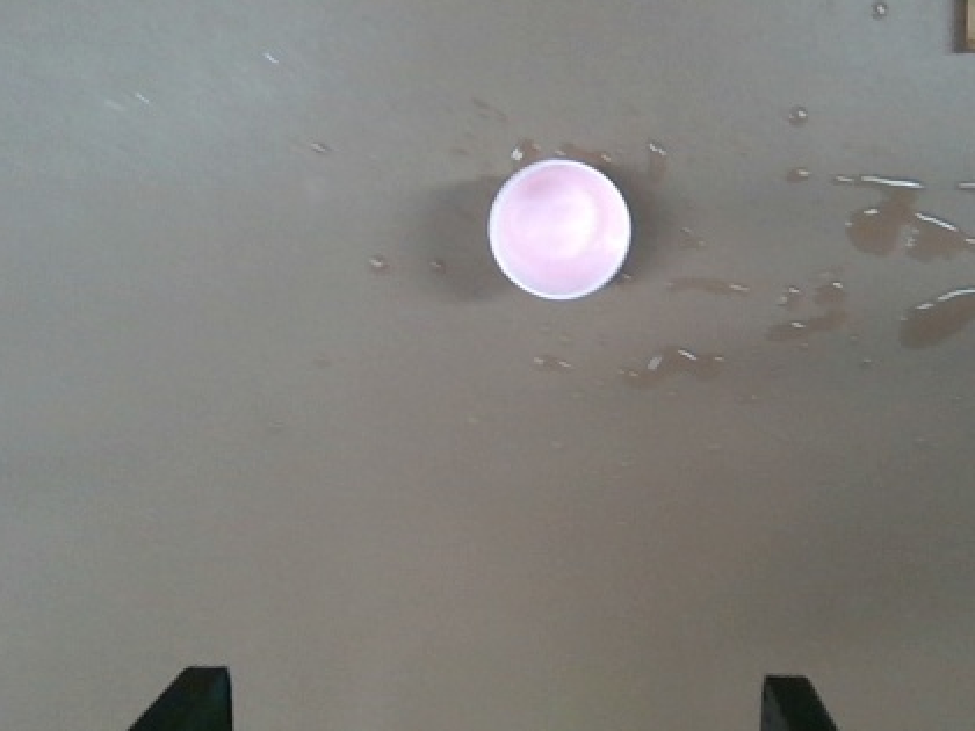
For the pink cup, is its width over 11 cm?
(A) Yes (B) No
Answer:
B
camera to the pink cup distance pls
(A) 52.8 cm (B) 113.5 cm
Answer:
A
